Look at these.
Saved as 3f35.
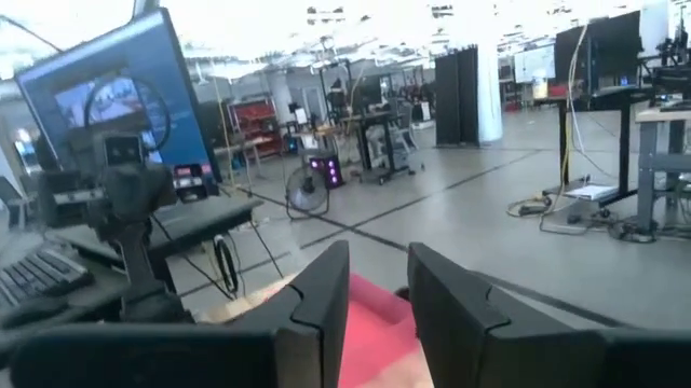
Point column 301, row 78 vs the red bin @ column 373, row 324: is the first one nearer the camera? no
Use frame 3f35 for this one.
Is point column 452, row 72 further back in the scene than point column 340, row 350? yes
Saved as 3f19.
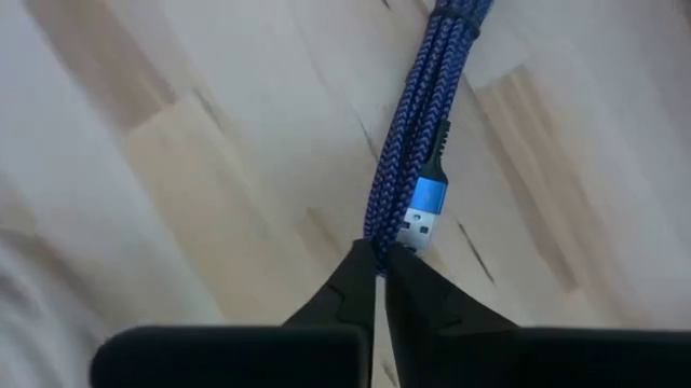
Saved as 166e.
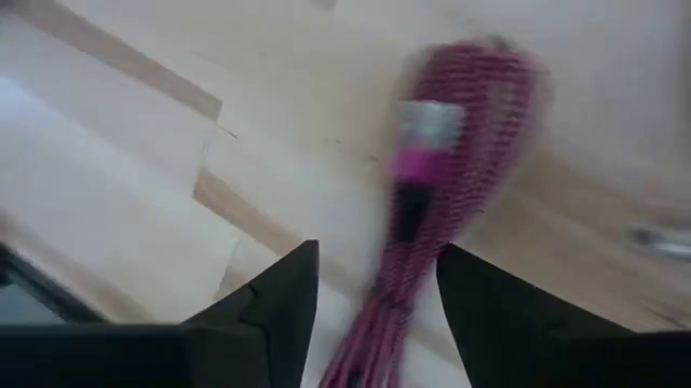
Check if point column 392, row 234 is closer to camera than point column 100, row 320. yes
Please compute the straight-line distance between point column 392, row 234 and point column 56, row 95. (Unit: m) 0.17 meters
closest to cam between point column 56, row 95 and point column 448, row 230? point column 448, row 230
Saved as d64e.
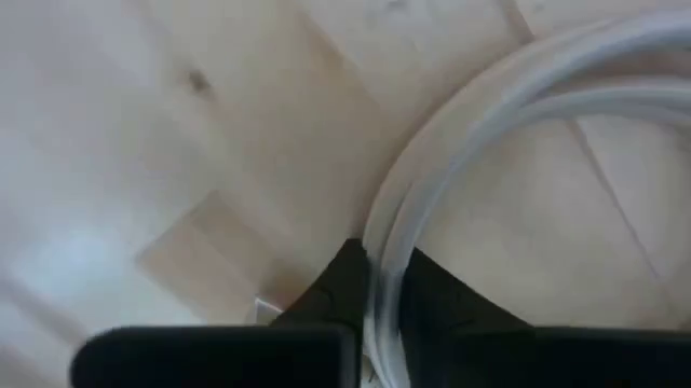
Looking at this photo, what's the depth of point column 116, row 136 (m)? 0.10 meters
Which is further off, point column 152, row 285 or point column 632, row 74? point column 152, row 285
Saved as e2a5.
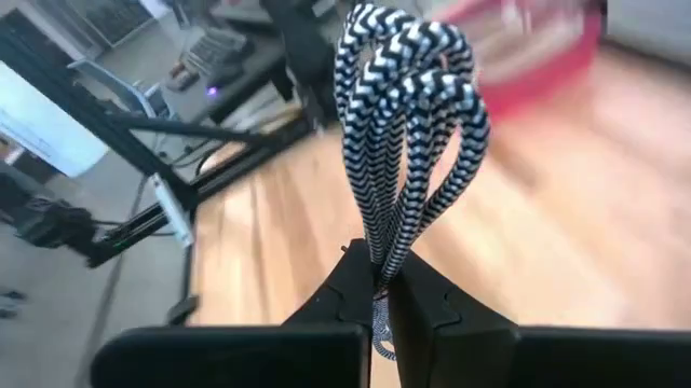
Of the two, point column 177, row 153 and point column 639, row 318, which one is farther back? point column 177, row 153
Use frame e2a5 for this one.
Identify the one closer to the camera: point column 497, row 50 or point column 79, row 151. point column 497, row 50
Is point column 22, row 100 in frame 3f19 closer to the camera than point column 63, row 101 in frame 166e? yes
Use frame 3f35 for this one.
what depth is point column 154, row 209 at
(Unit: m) 0.45 meters
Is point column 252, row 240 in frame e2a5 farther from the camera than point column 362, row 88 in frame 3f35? no
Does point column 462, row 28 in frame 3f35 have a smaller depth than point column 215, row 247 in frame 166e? no
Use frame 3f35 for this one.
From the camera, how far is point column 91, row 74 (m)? 0.87 meters
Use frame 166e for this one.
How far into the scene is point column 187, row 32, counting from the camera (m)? 0.13 meters
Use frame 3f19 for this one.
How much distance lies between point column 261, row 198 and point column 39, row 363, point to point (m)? 0.12 meters
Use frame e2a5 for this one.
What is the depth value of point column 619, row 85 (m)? 0.45 meters
